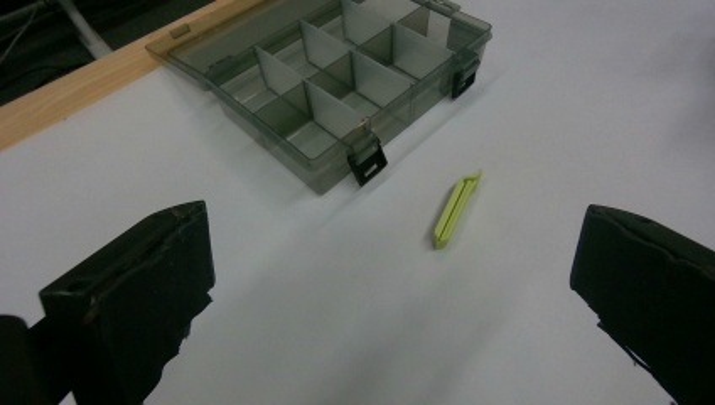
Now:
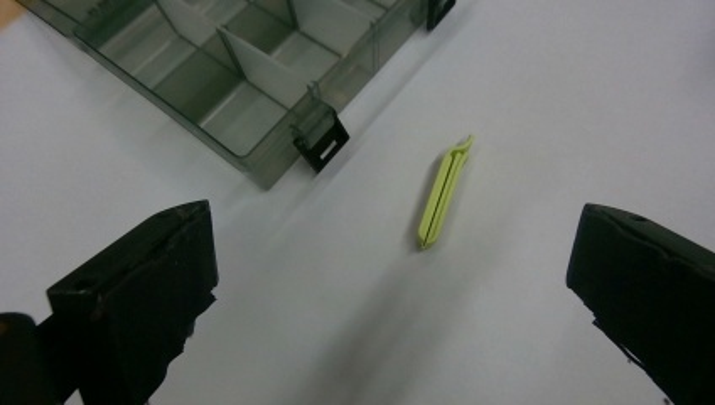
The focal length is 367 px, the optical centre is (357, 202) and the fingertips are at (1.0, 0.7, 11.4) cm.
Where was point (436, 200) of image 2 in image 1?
[450, 210]
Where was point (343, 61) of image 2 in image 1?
[389, 107]
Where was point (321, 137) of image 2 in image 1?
[367, 158]
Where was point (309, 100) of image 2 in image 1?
[362, 130]
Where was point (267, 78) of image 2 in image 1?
[332, 116]
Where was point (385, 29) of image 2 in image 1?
[420, 91]
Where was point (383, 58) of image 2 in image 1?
[417, 113]
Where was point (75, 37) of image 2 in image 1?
[203, 78]
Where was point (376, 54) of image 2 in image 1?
[413, 108]
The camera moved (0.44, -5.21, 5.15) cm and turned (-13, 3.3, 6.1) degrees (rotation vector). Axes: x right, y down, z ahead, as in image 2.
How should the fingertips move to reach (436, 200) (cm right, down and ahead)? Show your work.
Same point in image 1: (450, 210)
Lens distortion: small
Without the rotation = (450, 210) rotated by (13, -3.3, -6.1) degrees = (426, 117)
Parallax in y = 117 - 200 = -83 px
Pixels from centre = 117 - 202 = -85 px
Depth = (focal length × move down - pixels from centre × move ahead) / parallax = (367 × (-5.21) - (-85) × 5.15) / (-83) = (-1912.07 - (-437.75)) / (-83) = -1474.32 / (-83) = 17.8 cm
Right of the camera = (x - centre x) × depth / focal length = (436 - 357) × 17.8 / 367 = 3.8 cm
Down from the camera = (y - centre y) × depth / focal length = (200 - 202) × 17.8 / 367 = -0.1 cm
Offset = (right, down, depth) - fingertips = (3.8, -0.1, 17.8) - (1.0, 0.7, 11.4) = (2.8, -0.8, 6.4) cm
Between the fingers? no
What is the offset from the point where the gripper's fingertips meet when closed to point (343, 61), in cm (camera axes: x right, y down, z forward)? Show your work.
Same point in image 1: (389, 107)
Lens distortion: small
Without the rotation = (389, 107) rotated by (13, -3.3, -6.1) degrees = (354, 9)
Parallax in y = 9 - 61 = -52 px
Pixels from centre = 9 - 202 = -193 px
Depth = (focal length × move down - pixels from centre × move ahead) / parallax = (367 × (-5.21) - (-193) × 5.15) / (-52) = (-1912.07 - (-993.95)) / (-52) = -918.12 / (-52) = 17.7 cm
Right of the camera = (x - centre x) × depth / focal length = (343 - 357) × 17.7 / 367 = -0.7 cm
Down from the camera = (y - centre y) × depth / focal length = (61 - 202) × 17.7 / 367 = -6.8 cm
Offset = (right, down, depth) - fingertips = (-0.7, -6.8, 17.7) - (1.0, 0.7, 11.4) = (-1.7, -7.5, 6.3) cm
Between the fingers? no
